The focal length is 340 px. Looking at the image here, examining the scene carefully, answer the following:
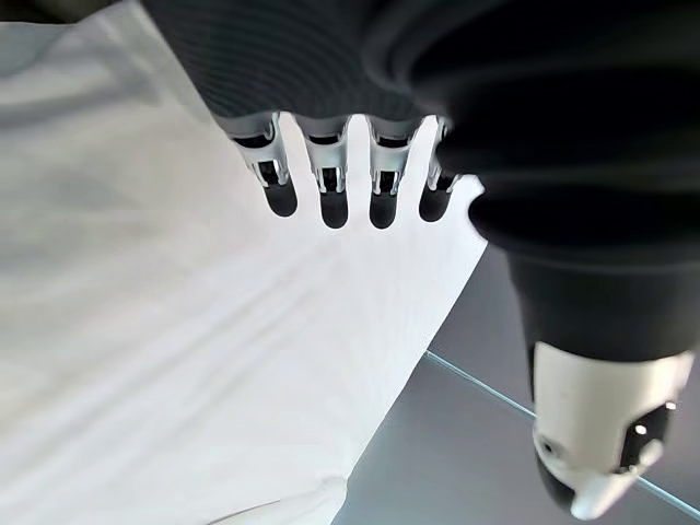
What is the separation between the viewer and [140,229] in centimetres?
17.4

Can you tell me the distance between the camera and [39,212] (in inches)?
5.74

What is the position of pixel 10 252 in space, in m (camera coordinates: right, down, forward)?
(-0.145, -0.013, 0.142)

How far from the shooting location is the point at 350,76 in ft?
0.21

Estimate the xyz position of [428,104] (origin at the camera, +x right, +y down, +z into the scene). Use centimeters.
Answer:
(1.3, -3.2, 6.1)

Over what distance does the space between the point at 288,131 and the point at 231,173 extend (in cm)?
5.0

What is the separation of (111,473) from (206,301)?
4.96 inches

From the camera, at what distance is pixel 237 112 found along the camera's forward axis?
0.08m

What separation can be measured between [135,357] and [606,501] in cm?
22.4

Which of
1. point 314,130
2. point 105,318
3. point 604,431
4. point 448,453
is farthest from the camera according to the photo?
point 448,453

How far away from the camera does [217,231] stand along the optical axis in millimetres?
208

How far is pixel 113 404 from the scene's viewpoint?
20.3cm

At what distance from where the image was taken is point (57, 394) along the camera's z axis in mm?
176

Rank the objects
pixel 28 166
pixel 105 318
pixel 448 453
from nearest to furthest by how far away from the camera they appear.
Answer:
pixel 28 166
pixel 105 318
pixel 448 453

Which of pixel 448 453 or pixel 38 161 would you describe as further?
pixel 448 453

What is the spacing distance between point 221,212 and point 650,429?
20.8cm

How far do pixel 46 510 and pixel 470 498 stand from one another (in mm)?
1025

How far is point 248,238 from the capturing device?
0.23m

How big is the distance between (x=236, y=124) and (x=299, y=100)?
0.109 ft

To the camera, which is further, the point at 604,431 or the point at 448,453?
the point at 448,453

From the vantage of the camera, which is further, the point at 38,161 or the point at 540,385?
the point at 38,161

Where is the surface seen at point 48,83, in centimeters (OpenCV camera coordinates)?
(-12.5, -8.0, 13.7)

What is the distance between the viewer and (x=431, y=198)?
0.17 metres
